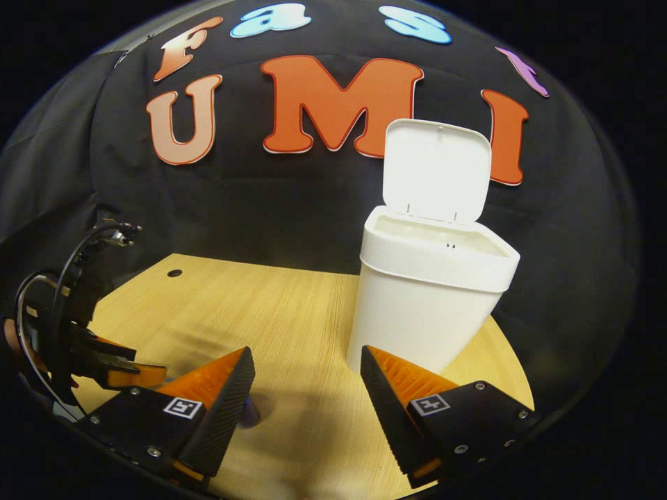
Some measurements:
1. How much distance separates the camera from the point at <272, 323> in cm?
The point at <272, 323> sits about 40.8 cm away.
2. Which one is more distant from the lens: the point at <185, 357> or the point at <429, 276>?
I think the point at <185, 357>.
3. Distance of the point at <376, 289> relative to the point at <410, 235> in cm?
The distance is about 17.0 cm.
